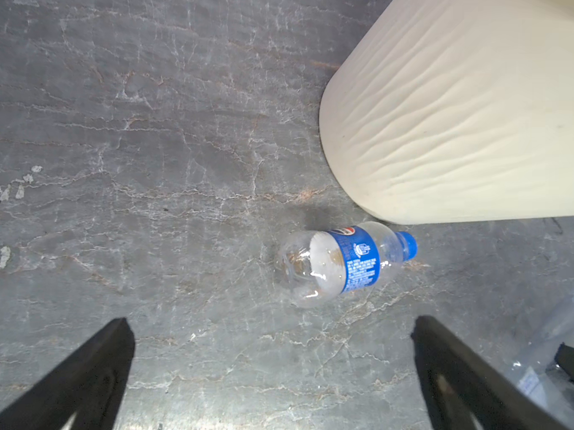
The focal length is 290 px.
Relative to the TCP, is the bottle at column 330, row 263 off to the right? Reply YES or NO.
YES
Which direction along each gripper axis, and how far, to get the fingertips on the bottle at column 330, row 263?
right by 57 mm / down by 86 mm / forward by 126 mm
